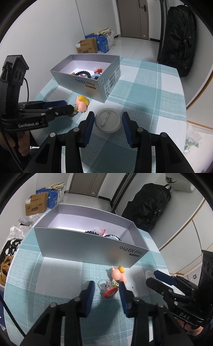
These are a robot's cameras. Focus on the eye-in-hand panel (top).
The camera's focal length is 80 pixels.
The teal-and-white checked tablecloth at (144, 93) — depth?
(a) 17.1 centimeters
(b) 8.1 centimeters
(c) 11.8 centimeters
(a) 17.1 centimeters
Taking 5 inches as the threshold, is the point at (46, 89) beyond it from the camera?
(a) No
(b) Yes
(b) Yes
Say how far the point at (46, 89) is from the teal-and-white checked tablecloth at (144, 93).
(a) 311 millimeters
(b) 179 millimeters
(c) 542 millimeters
(a) 311 millimeters
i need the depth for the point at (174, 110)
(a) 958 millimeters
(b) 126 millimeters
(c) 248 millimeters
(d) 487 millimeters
(b) 126 millimeters
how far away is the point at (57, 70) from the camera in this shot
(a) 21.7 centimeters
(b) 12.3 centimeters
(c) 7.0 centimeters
(a) 21.7 centimeters
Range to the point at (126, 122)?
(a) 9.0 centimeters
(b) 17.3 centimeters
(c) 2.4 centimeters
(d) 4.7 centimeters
(a) 9.0 centimeters
